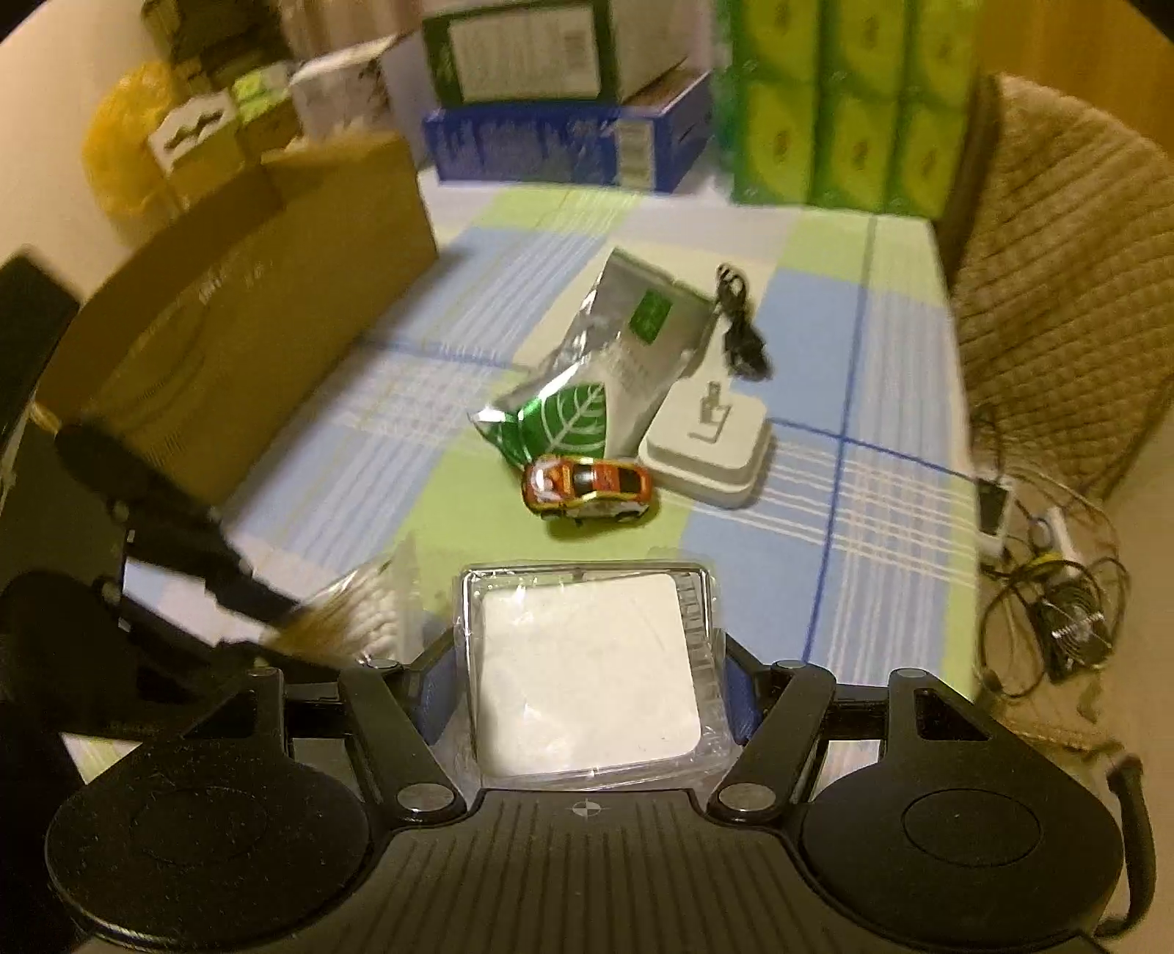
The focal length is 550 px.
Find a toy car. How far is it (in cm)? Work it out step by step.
Position in the image: (577, 488)
Edge pixels: (523, 487), (651, 492)
Apparent size = sqrt((651 - 523)**2 + (492 - 487)**2) = 128 px
Physical size ~ 6.4 cm
Depth = focal length * physical size / apparent size = 550 * 6.4 / 128 = 27.5 cm
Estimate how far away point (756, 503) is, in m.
0.285
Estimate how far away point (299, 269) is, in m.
0.317
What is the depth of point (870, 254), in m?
0.406
